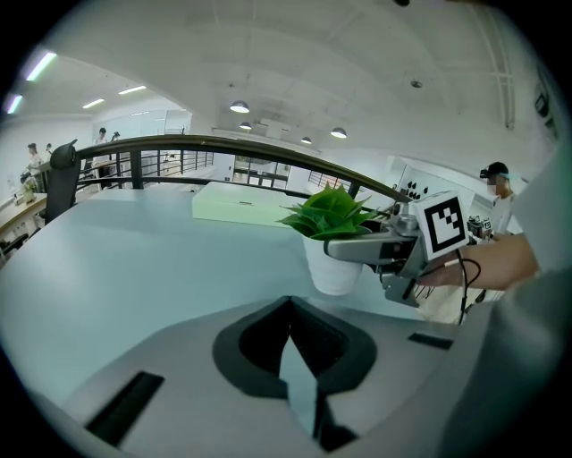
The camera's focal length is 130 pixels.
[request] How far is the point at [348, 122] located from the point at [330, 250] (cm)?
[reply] 649 centimeters
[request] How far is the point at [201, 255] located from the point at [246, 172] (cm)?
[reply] 837 centimeters
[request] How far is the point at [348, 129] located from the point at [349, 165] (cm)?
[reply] 152 centimeters
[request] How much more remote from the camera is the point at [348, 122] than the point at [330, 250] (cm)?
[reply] 413 centimeters
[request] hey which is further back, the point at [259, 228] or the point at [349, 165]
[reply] The point at [349, 165]
